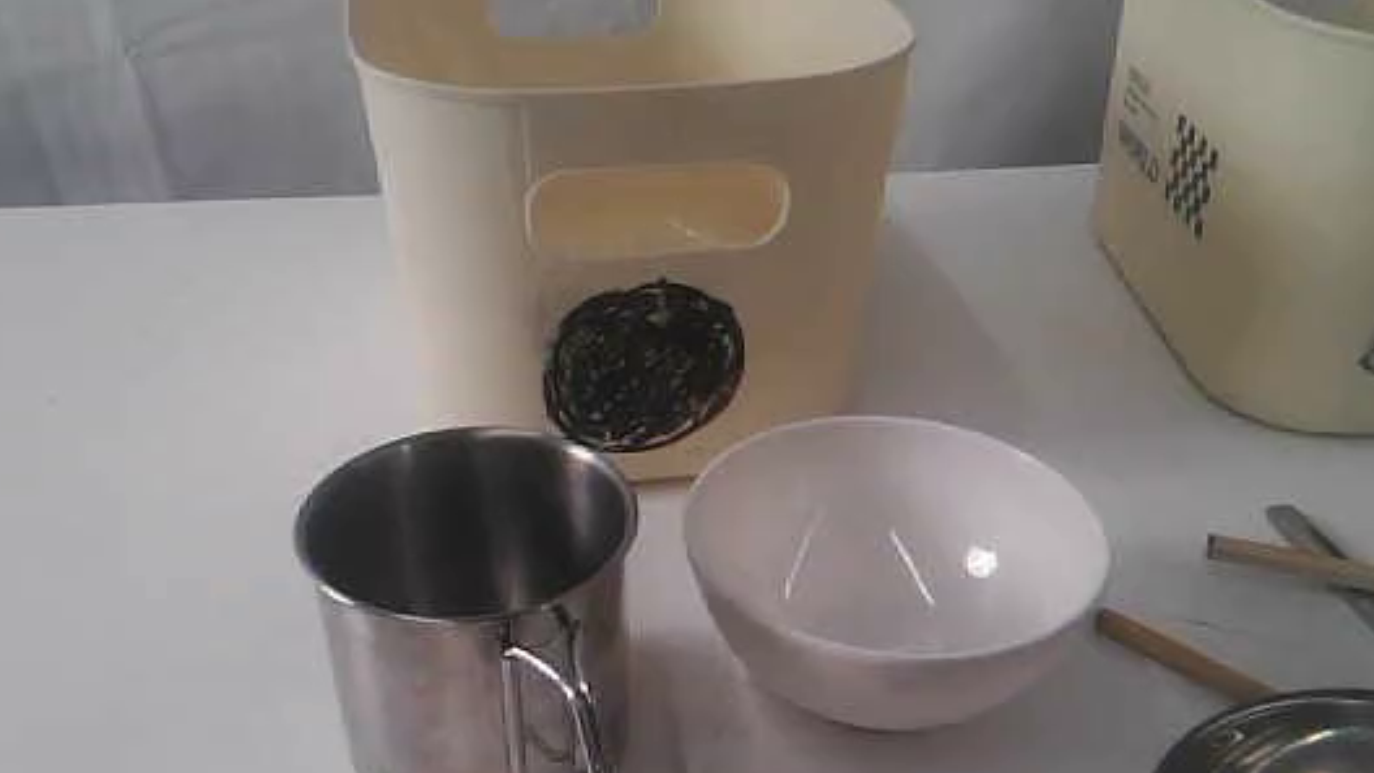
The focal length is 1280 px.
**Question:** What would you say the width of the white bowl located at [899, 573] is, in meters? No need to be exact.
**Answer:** 0.11 m.

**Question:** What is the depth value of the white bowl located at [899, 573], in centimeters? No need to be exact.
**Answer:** 40 cm.

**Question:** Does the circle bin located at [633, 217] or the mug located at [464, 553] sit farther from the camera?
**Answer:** The circle bin.

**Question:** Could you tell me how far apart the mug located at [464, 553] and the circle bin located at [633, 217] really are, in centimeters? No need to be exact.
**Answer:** 31 cm.

